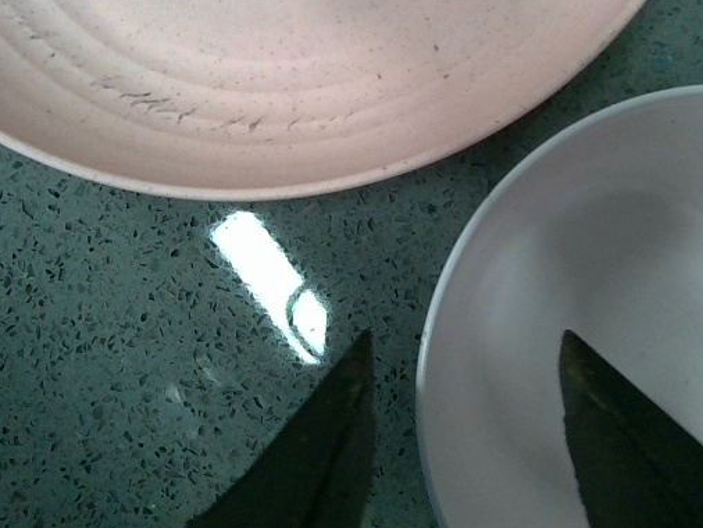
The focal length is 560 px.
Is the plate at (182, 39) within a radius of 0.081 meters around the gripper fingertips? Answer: No
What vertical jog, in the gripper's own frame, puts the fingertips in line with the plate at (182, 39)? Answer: Up 0.037 meters
